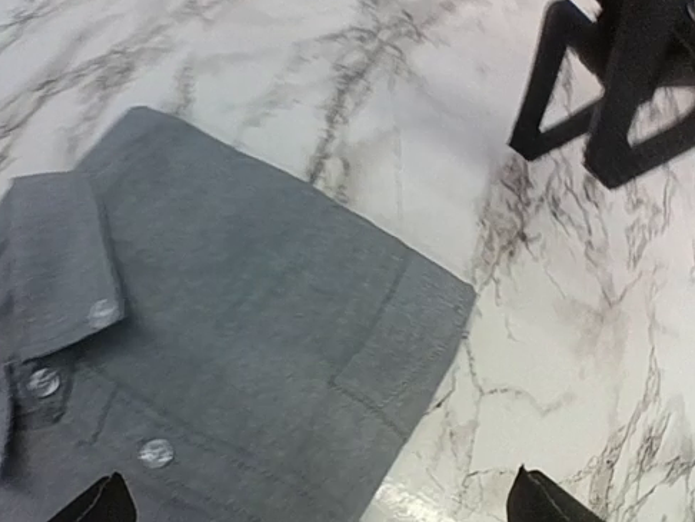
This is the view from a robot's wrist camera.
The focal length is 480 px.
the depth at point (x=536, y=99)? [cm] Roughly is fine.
About 20 cm
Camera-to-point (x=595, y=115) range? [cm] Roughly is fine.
About 13 cm
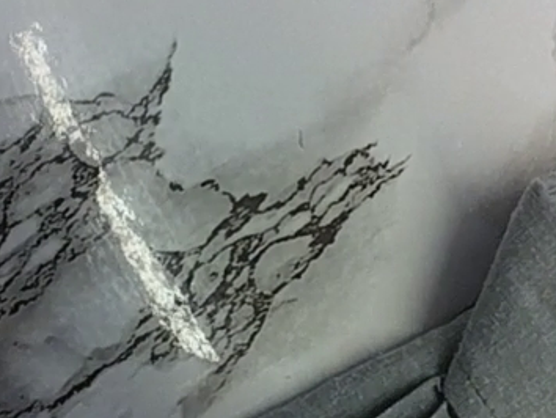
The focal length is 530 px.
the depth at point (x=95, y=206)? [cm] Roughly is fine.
About 9 cm
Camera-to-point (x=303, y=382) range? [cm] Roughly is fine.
About 11 cm
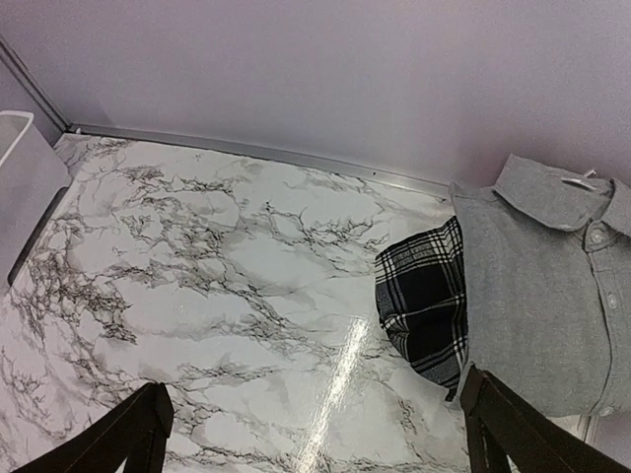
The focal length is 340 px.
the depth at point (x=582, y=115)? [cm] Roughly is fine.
About 25 cm
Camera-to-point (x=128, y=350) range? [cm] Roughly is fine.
About 39 cm
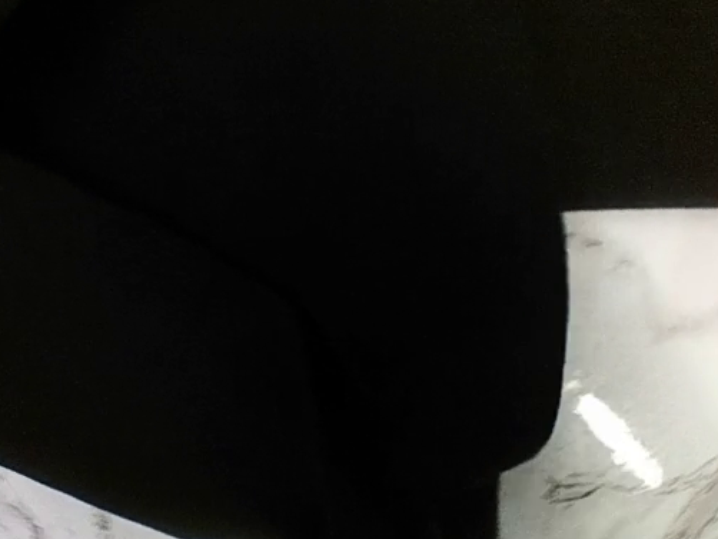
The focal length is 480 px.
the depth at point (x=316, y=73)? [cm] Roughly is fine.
About 8 cm
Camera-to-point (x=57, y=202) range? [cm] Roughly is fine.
About 9 cm
